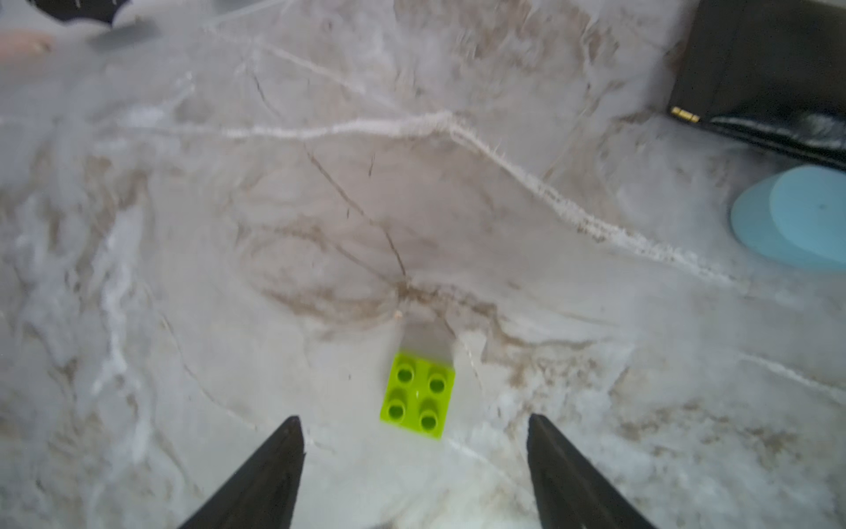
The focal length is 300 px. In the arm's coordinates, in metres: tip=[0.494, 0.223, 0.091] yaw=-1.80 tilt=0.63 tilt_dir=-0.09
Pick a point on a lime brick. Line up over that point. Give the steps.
Lime brick: pixel (417, 395)
Where the gripper would land: (428, 392)
Error right in the picture ≈ -0.006 m
Error up in the picture ≈ -0.001 m
Picture right, in the arm's axes = (cos(yaw), sin(yaw)) = (cos(-1.80), sin(-1.80)) = (-0.227, -0.974)
Picture up, in the arm's axes = (-sin(yaw), cos(yaw)) = (0.974, -0.227)
Move = error right × picture right + error up × picture up = -0.006 × (-0.227, -0.974) + (-0.001) × (0.974, -0.227) = (0.000, 0.006) m
New position = tip + move = (0.494, 0.223) + (0.000, 0.006) = (0.494, 0.229) m
Distance to move = √(0.000² + 0.006²) = 0.006 m
Lined up to begin with (within 0.02 m)? 0.006 < 0.02, so yes
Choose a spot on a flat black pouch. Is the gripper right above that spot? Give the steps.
Flat black pouch: pixel (769, 68)
Where the gripper would land: (428, 392)
Error right in the picture ≈ 0.175 m
Error up in the picture ≈ 0.154 m
Picture right, in the arm's axes = (cos(yaw), sin(yaw)) = (cos(-1.80), sin(-1.80)) = (-0.227, -0.974)
Picture up, in the arm's axes = (-sin(yaw), cos(yaw)) = (0.974, -0.227)
Move = error right × picture right + error up × picture up = 0.175 × (-0.227, -0.974) + 0.154 × (0.974, -0.227) = (0.110, -0.205) m
New position = tip + move = (0.494, 0.223) + (0.110, -0.205) = (0.604, 0.018) m
Distance to move = √(0.110² + (-0.205)²) = 0.233 m
Lined up (within 0.02 m)? 0.233 ≥ 0.02, so no
